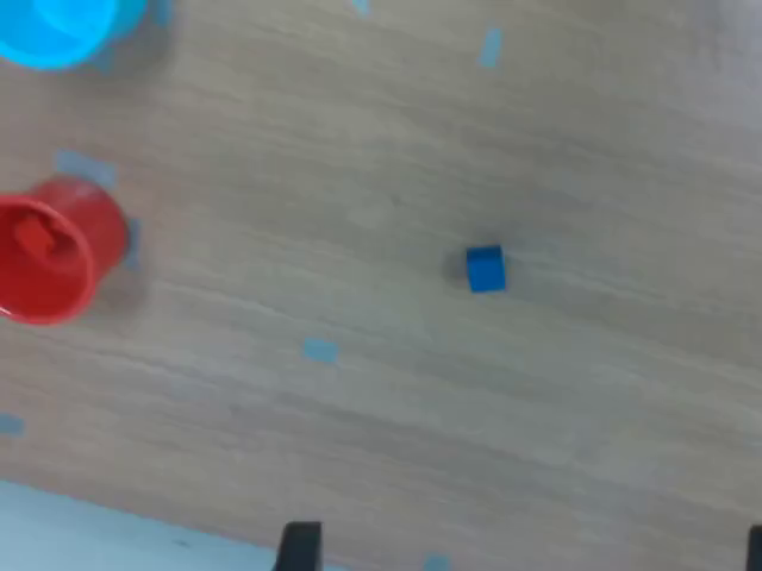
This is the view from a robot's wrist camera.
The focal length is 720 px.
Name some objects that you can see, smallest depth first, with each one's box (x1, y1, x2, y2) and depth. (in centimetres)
light blue cup: [0, 0, 148, 70]; 46.6 cm
blue tape piece: [479, 29, 502, 68]; 47.3 cm
blue cube: [467, 245, 507, 293]; 50.5 cm
blue tape piece: [55, 150, 117, 189]; 53.0 cm
red cup: [0, 176, 129, 325]; 54.8 cm
blue tape piece: [123, 218, 142, 270]; 55.7 cm
blue tape piece: [304, 338, 338, 364]; 57.4 cm

